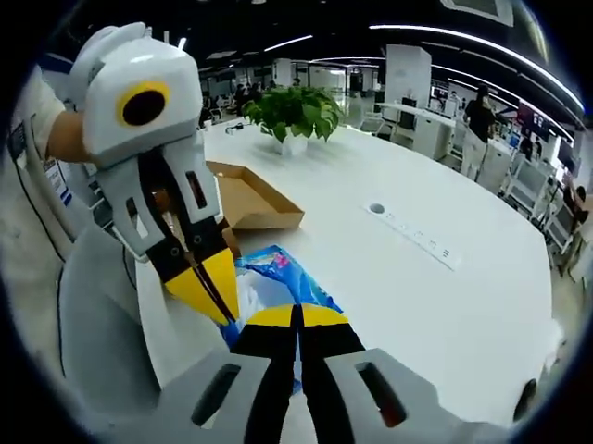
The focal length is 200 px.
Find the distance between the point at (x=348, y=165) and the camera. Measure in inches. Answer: 26.7 inches.
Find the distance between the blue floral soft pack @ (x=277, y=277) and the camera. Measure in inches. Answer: 6.0 inches.
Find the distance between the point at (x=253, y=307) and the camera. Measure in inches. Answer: 5.1 inches.
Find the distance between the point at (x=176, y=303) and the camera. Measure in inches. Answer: 11.3 inches.
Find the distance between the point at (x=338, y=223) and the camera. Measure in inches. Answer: 17.4 inches.
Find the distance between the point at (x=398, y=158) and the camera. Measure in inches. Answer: 28.8 inches.
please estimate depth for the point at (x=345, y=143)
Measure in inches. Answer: Its depth is about 34.3 inches.
